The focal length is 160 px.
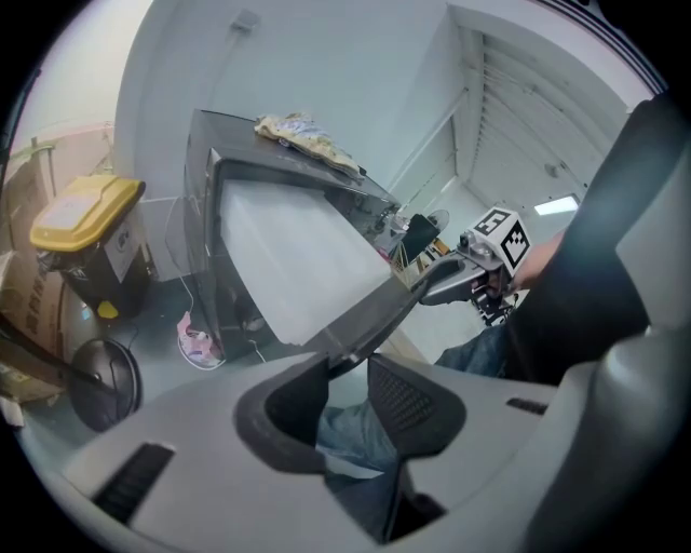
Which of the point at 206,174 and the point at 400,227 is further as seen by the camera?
the point at 400,227

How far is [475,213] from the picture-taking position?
3886 millimetres

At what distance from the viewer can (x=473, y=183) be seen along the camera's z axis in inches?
143.68

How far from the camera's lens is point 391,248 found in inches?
75.78

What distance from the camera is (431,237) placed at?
250.1 cm

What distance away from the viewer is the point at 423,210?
445.6cm

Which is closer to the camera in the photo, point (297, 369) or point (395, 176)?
point (297, 369)

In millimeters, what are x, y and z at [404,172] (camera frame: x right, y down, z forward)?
(704, -1243, 1707)

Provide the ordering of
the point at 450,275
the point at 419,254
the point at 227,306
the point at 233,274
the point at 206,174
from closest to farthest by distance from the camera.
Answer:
the point at 206,174
the point at 450,275
the point at 233,274
the point at 227,306
the point at 419,254

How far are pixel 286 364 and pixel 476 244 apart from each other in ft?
0.94

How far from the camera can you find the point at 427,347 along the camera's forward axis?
213.8 centimetres

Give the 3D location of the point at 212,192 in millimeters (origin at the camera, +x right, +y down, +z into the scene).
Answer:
(-152, -94, 143)

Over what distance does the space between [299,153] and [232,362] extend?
0.88 metres

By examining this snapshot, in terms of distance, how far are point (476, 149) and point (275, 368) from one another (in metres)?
4.36

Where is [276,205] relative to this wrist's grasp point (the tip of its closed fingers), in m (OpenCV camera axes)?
(-0.090, -0.136, 0.067)

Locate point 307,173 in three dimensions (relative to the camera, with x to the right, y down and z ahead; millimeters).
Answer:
(-56, -149, 211)

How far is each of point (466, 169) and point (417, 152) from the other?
10.103 feet

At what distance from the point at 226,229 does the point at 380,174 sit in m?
1.78

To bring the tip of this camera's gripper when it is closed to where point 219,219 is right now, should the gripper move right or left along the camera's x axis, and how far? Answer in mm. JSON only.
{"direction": "left", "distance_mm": 169}

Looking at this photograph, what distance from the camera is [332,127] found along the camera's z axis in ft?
2.64

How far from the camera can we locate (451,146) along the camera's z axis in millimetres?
2269

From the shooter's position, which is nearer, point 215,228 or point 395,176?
point 215,228

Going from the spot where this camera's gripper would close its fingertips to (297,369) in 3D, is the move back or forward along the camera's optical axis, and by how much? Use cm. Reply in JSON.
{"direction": "back", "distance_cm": 2.8}

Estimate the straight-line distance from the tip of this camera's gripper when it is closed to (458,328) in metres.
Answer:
3.74

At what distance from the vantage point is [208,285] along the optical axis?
0.822ft

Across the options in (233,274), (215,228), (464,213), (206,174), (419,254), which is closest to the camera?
(206,174)

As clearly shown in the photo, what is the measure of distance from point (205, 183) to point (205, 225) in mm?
57
